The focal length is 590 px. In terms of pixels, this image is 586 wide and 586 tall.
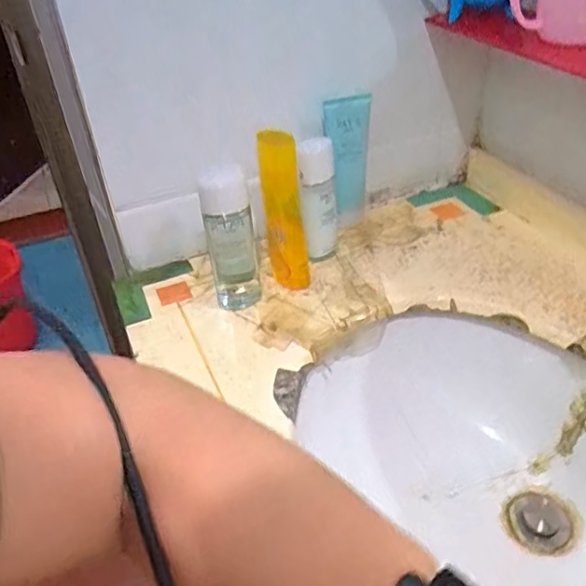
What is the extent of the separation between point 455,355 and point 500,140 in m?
0.339

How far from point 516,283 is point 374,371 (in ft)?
0.612

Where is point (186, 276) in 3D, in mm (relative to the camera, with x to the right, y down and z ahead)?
(-127, -19, 706)

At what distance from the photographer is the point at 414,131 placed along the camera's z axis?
2.772 ft

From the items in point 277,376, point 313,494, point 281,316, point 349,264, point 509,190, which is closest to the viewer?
point 313,494

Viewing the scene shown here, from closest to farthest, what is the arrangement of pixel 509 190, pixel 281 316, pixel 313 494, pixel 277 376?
pixel 313 494 → pixel 277 376 → pixel 281 316 → pixel 509 190

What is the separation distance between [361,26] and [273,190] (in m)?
0.356

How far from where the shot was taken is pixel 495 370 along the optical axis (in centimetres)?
64.8

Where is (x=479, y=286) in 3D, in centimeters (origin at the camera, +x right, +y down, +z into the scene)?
(20.8, -0.8, 66.1)

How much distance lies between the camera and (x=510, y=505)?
0.646 meters

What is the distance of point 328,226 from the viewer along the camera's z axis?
71.4 centimetres

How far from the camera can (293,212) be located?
2.116ft

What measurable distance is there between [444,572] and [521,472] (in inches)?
20.08

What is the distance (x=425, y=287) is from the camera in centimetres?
66.4

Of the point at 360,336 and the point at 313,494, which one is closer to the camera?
the point at 313,494

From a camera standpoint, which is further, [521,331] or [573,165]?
[573,165]

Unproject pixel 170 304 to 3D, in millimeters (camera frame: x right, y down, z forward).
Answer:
(-141, 13, 680)

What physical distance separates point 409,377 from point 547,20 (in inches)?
15.39

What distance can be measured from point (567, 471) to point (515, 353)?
0.464ft

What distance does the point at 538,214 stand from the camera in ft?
2.447

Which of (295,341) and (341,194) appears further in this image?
(341,194)

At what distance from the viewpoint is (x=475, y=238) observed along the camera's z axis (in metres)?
0.740

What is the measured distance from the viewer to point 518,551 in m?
0.589
